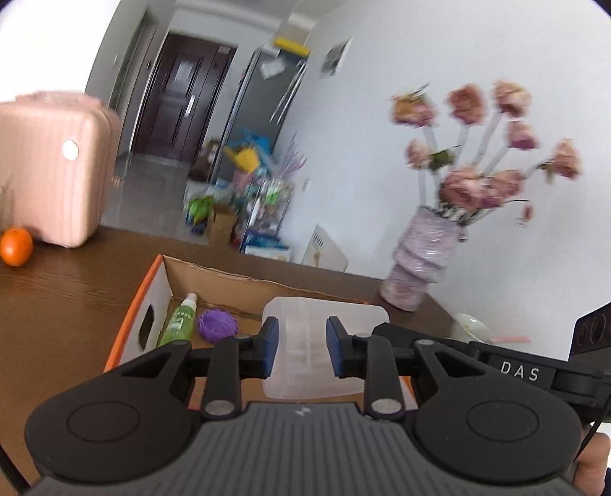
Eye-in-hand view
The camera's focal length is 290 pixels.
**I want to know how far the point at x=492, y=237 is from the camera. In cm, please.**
65.1 cm from the camera.

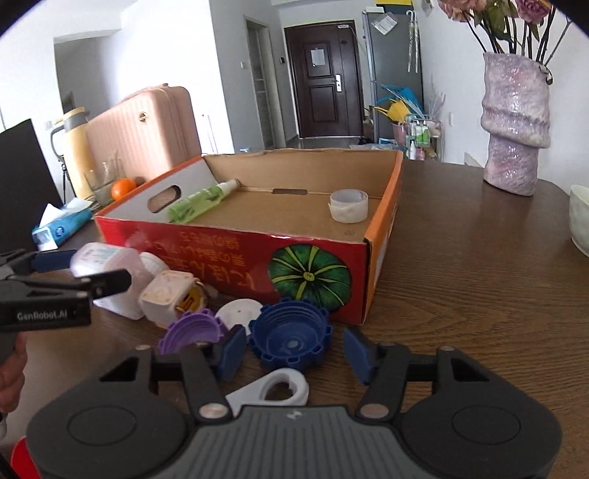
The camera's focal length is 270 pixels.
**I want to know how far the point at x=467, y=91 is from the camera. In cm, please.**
97.4 cm from the camera.

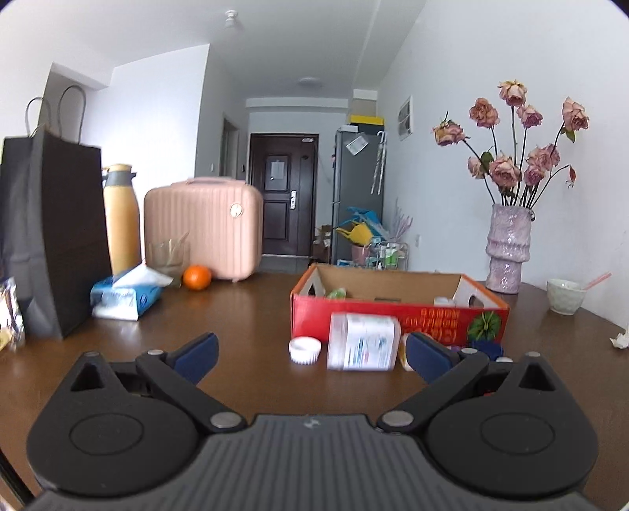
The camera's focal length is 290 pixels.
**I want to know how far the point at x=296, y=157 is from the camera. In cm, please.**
478.3 cm from the camera.

